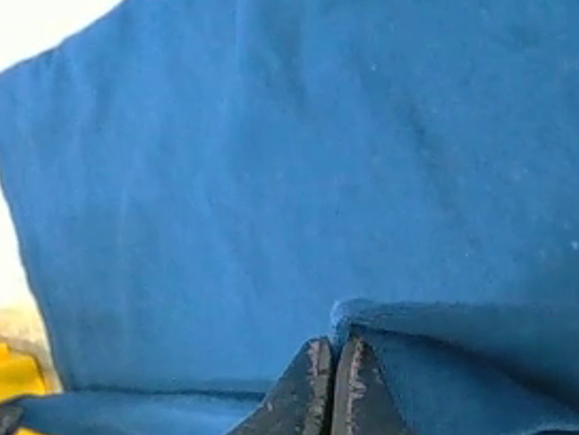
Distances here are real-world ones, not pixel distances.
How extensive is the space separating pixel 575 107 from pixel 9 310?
1.867 ft

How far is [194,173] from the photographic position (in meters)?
0.442

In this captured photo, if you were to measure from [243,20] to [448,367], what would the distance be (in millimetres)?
237

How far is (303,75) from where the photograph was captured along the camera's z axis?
1.180 ft

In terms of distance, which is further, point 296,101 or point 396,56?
point 296,101

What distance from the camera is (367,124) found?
335mm

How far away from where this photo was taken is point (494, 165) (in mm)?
289

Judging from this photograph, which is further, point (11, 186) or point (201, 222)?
point (11, 186)

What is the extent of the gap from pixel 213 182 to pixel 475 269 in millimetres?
169

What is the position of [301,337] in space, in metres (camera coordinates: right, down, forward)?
(0.006, 0.057, 0.399)

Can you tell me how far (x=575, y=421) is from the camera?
20.6cm

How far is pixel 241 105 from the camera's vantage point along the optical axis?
396mm

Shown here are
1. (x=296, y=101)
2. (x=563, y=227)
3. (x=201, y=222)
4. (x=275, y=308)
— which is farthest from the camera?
(x=201, y=222)

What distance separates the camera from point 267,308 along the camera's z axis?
41.7 centimetres

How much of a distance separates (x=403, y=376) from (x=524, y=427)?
43 mm

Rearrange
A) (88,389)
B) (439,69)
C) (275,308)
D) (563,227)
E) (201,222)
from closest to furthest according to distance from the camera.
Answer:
1. (563,227)
2. (439,69)
3. (275,308)
4. (201,222)
5. (88,389)

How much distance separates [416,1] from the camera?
301mm

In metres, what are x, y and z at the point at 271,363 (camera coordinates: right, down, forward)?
(-0.009, 0.074, 0.424)

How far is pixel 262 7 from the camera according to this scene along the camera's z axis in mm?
367

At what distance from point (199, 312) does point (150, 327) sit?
63 mm

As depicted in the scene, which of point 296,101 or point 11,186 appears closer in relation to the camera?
point 296,101

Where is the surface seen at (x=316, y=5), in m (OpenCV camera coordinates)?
(0.011, -0.085, 0.342)

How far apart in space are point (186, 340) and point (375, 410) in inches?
15.36
